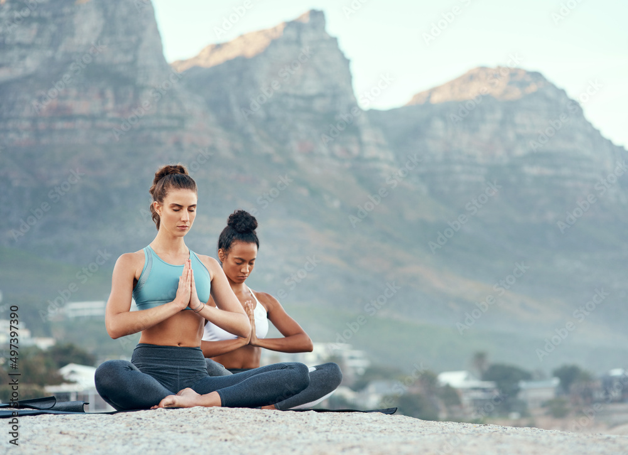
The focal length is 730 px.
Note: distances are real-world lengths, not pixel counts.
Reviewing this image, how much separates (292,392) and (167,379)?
2.98 feet

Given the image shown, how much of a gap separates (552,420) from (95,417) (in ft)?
193

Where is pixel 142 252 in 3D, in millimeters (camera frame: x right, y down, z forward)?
(-1183, 173, 5000)

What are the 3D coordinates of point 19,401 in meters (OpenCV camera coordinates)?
(-2.06, 1.22, 5.09)

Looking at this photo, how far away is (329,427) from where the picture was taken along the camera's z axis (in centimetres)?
450

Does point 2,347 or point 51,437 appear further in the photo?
point 2,347

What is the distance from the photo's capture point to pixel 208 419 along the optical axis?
4477 mm

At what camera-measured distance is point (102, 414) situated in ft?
15.6

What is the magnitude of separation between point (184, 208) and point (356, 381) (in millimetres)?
69669

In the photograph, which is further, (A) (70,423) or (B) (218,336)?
(B) (218,336)

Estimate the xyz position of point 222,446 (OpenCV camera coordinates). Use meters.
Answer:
(-0.49, 1.17, 3.88)

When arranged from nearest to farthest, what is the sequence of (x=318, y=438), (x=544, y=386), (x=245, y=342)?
(x=318, y=438) → (x=245, y=342) → (x=544, y=386)

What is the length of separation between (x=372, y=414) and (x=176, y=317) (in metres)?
1.66

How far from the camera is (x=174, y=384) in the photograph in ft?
16.4

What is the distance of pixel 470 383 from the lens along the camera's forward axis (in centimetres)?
7906

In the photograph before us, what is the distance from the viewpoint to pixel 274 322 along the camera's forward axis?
659 cm

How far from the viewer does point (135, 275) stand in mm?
4887

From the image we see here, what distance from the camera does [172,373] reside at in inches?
197

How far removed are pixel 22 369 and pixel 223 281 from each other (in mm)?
39690

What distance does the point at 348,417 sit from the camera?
514cm

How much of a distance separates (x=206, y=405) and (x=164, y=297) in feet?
2.56

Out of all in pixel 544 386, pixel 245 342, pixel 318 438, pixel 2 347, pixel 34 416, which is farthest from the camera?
pixel 544 386

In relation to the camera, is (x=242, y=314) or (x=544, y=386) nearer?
(x=242, y=314)
